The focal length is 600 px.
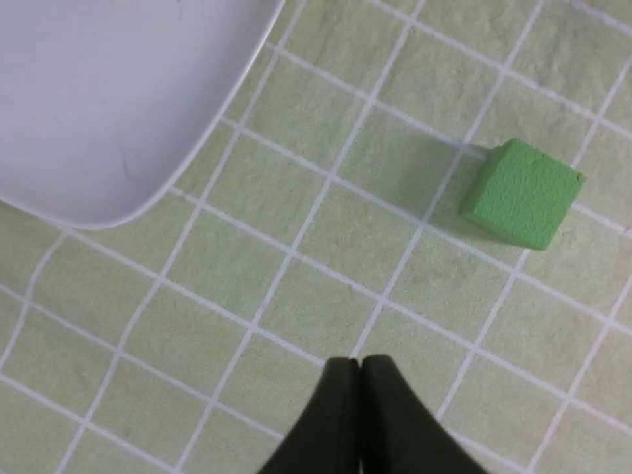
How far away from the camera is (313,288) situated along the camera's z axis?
28.0 centimetres

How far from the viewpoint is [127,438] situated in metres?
0.284

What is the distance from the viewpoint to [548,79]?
276mm

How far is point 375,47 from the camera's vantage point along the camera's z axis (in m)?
0.280

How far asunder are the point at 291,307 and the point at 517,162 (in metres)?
0.120

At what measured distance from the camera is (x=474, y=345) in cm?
27.6

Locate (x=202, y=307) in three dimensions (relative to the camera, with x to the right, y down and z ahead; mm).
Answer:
(-54, 33, 283)

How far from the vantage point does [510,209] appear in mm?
241

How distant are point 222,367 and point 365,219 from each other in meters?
0.097

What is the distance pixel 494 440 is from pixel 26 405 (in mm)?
221

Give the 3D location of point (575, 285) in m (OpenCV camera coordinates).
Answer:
(0.120, 0.022, 0.274)

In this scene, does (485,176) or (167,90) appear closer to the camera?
(485,176)

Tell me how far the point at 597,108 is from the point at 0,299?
292 mm

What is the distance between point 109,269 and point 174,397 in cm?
6.8

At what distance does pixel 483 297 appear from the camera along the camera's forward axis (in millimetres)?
276

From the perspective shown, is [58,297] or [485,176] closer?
[485,176]

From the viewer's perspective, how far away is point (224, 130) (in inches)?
11.15

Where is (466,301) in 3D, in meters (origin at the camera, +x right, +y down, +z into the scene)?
(0.070, 0.030, 0.277)

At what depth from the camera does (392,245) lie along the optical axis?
0.279 m

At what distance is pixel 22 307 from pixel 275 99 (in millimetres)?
154
